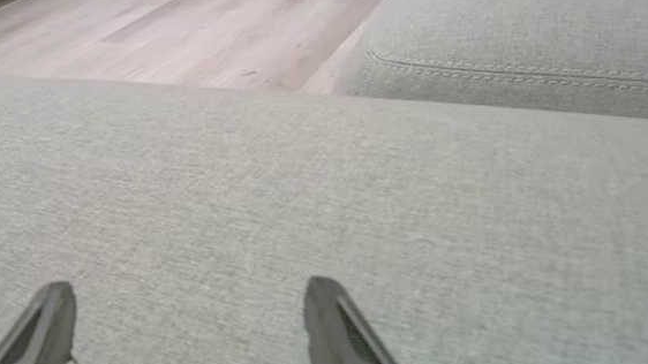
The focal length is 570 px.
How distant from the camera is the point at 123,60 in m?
1.499

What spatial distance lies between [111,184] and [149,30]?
1621 millimetres

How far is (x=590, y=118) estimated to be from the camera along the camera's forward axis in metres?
0.290

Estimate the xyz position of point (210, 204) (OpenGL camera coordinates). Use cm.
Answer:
(-3.9, -0.8, -19.7)

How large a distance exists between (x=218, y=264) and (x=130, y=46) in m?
1.560

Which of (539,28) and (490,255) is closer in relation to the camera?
(490,255)

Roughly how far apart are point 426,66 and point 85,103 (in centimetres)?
25.3

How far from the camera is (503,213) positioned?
191 millimetres

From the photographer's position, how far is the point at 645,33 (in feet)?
1.418

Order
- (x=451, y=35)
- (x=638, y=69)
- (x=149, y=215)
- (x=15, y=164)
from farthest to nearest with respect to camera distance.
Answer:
(x=451, y=35) > (x=638, y=69) > (x=15, y=164) > (x=149, y=215)

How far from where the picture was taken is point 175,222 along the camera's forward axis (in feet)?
0.609

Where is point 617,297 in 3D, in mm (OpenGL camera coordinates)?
(70, -29, -157)

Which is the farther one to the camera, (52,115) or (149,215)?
(52,115)

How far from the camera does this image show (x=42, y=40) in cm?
170.1

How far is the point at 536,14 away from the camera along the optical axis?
46.3 centimetres

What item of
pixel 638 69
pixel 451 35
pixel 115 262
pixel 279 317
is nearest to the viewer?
pixel 279 317

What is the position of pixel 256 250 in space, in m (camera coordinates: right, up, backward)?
(-0.020, -0.021, -0.172)

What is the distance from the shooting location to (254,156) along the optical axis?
23.2cm

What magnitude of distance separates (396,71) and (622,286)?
1.053 feet

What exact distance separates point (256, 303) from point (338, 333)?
0.212 feet

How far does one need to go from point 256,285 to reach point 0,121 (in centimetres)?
20.6

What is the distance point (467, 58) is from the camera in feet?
1.471

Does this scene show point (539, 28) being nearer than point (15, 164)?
No
